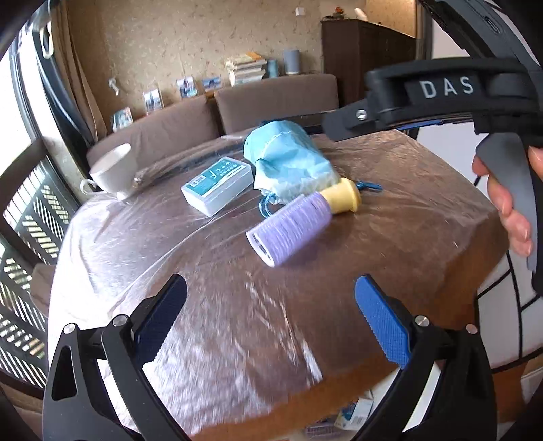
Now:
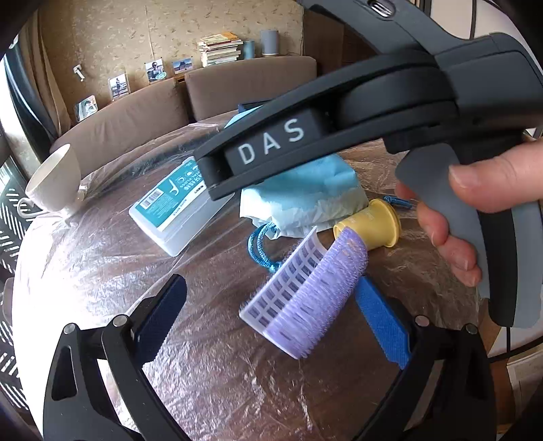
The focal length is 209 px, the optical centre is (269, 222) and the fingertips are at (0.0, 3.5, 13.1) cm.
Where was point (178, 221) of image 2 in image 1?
[215, 192]
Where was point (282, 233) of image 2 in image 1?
[280, 200]
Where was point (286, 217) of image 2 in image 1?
[280, 187]
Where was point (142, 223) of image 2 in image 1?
[190, 194]
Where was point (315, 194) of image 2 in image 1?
[299, 174]
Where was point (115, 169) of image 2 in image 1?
[166, 165]
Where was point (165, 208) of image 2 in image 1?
[207, 185]
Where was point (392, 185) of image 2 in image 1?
[369, 175]
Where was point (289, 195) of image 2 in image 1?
[284, 174]
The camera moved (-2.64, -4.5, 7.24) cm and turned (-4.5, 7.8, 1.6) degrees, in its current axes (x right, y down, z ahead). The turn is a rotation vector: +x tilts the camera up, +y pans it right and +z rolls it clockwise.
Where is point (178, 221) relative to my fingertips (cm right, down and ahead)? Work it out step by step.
In image 1: (215, 192)
Lens distortion: small
With the camera's turn undone = (215, 192) rotated by (4.5, -7.8, -1.6) degrees = (181, 175)
Disparity in y = 175 - 221 = -46 px
Pixels from centre = 175 - 222 = -47 px
Depth = (focal length × move down - pixels from centre × move ahead) / disparity = (209 × (-4.5) - (-47) × 7.24) / (-46) = (-940.5 - (-340.28)) / (-46) = -600.22 / (-46) = 13.0 cm
Right of the camera ≈ -6.1 cm
Down from the camera ≈ -0.1 cm
From the fingertips = (right, down, depth) - fingertips = (-6.1, -0.1, 13.0) - (0.0, 3.5, 13.1) = (-6.1, -3.6, -0.1) cm
If I closed now, would that point be between the fingertips? no
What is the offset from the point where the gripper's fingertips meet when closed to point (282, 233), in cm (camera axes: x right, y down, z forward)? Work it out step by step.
In image 1: (280, 200)
Lens distortion: small
With the camera's turn undone = (280, 200) rotated by (4.5, -7.8, -1.6) degrees = (251, 183)
Disparity in y = 183 - 233 = -50 px
Pixels from centre = 183 - 222 = -39 px
Depth = (focal length × move down - pixels from centre × move ahead) / disparity = (209 × (-4.5) - (-39) × 7.24) / (-50) = (-940.5 - (-282.36)) / (-50) = -658.14 / (-50) = 13.2 cm
Right of the camera = (x - centre x) × depth / focal length = (282 - 269) × 13.2 / 209 = 0.8 cm
Down from the camera = (y - centre y) × depth / focal length = (233 - 222) × 13.2 / 209 = 0.7 cm
From the fingertips = (right, down, depth) - fingertips = (0.8, 0.7, 13.2) - (0.0, 3.5, 13.1) = (0.8, -2.8, 0.1) cm
If I closed now, would that point be between the fingertips? no
